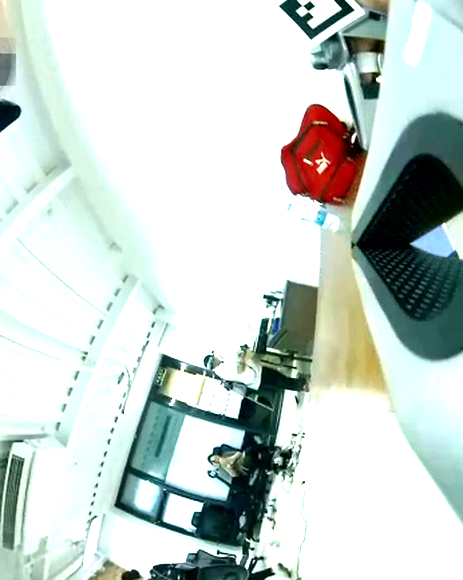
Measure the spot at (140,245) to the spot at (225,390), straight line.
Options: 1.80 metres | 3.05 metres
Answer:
3.05 metres
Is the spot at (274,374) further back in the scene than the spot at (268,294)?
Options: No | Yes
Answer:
Yes
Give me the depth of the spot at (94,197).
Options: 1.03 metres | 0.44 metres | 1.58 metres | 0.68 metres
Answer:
1.58 metres
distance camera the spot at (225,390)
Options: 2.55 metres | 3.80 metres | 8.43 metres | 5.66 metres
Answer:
3.80 metres
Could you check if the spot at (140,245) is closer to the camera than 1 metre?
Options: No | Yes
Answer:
No
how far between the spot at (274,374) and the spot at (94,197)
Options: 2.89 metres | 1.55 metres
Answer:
2.89 metres
